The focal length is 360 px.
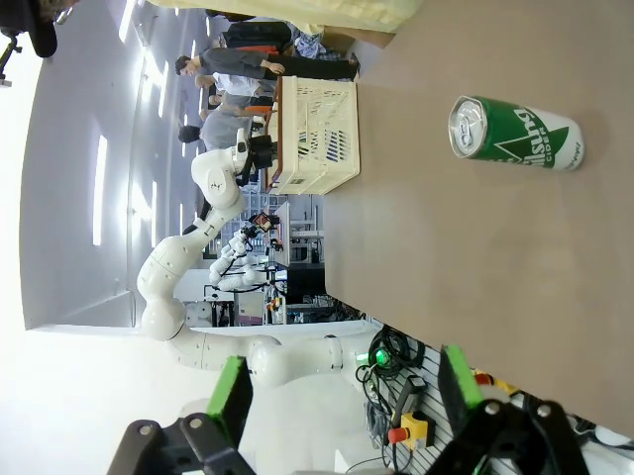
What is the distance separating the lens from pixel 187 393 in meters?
1.195

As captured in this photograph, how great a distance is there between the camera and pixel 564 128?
248 mm

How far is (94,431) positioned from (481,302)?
1.438m

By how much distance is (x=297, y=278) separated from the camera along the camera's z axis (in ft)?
11.510

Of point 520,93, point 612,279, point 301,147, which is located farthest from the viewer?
point 301,147

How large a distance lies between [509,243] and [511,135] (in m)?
0.229

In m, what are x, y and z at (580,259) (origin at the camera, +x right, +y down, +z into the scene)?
(0.274, 0.011, 0.292)

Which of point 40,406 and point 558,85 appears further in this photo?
point 40,406

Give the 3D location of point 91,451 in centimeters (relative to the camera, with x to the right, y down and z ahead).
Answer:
(-88.2, 82.7, 111.2)

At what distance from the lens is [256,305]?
3.727 metres

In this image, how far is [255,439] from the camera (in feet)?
3.729

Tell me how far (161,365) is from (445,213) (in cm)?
110.2

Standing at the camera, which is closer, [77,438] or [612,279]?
[612,279]

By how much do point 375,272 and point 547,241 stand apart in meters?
0.596

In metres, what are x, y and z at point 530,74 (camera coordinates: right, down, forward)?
(0.264, -0.207, 0.336)

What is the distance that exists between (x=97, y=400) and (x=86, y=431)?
16.6cm

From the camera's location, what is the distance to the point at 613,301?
24.3 centimetres

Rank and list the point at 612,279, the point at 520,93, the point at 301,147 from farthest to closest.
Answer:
the point at 301,147 → the point at 520,93 → the point at 612,279

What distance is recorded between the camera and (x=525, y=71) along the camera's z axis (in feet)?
1.129

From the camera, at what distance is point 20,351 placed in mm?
1140

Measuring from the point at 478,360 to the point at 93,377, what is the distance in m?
1.327

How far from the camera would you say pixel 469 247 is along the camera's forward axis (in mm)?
516

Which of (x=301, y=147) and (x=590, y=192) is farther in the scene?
(x=301, y=147)
